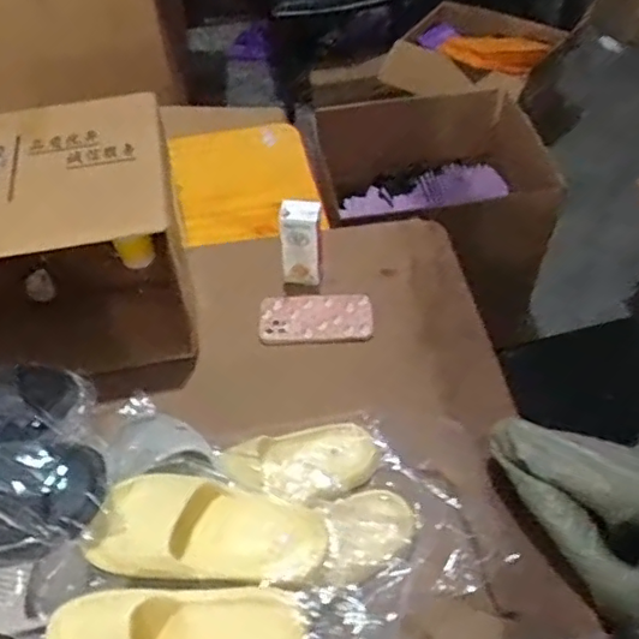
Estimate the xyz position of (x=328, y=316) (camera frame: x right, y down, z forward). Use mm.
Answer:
(13, -4, 935)

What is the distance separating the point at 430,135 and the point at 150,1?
0.790 metres

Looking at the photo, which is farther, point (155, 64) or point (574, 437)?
point (155, 64)

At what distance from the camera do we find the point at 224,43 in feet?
7.214

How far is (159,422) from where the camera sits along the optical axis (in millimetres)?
797

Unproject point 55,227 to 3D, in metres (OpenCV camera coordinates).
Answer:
(-0.341, -0.119, 0.866)

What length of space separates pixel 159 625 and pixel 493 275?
1060 millimetres

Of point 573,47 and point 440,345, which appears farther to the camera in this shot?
point 573,47

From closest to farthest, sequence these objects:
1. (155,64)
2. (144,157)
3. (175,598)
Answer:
1. (175,598)
2. (144,157)
3. (155,64)

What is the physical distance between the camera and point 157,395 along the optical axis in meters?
0.929

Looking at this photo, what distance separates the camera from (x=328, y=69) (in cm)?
219.5

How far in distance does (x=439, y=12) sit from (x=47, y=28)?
1.198 meters

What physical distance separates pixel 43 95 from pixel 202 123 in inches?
19.78

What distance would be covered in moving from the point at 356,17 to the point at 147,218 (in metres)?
1.474

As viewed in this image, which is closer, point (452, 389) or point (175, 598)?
point (175, 598)

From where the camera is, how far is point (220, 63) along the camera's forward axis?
7.288ft

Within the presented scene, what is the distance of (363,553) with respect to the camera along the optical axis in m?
0.678

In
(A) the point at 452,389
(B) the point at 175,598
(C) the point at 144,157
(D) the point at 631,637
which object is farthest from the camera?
(A) the point at 452,389

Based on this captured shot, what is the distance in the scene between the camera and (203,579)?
25.31 inches

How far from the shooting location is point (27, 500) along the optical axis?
0.608 m

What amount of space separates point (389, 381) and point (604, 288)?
0.847 metres

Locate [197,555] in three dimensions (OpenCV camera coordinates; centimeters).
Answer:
(-11.7, 22.6, 64.3)

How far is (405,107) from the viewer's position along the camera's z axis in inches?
56.33
